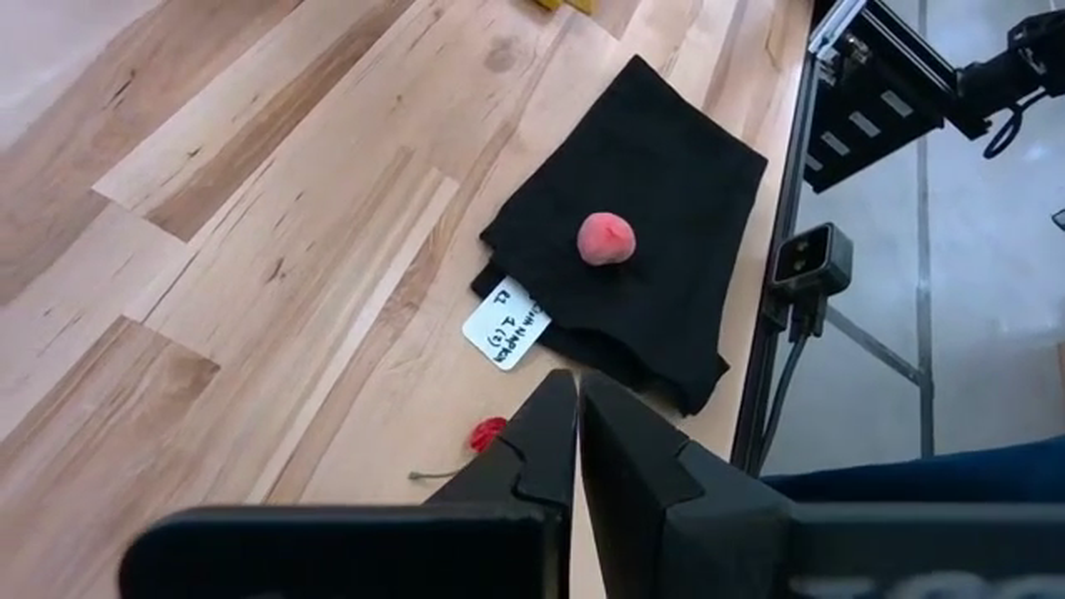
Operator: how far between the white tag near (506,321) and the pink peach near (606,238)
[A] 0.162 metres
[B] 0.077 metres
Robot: B
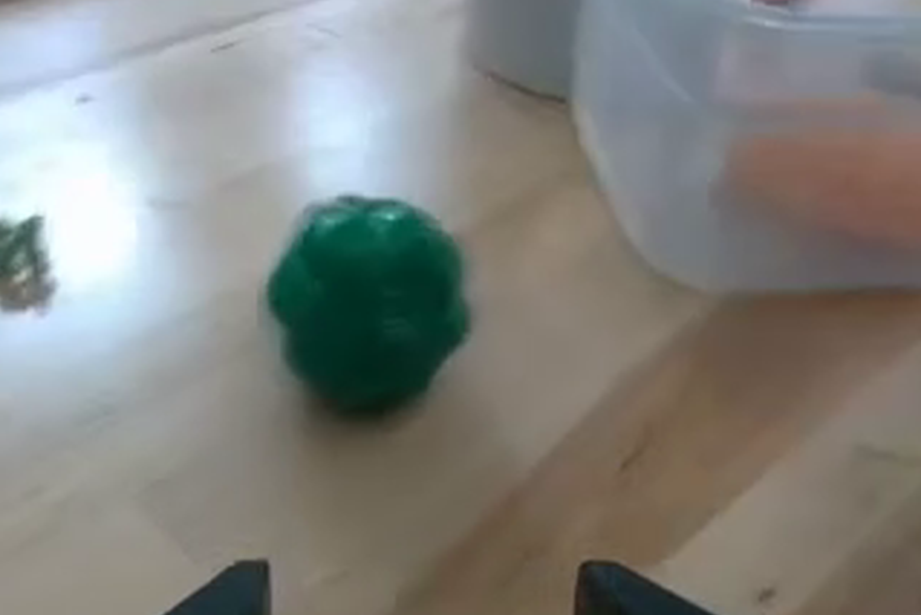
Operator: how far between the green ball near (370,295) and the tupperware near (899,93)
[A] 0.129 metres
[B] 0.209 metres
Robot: A
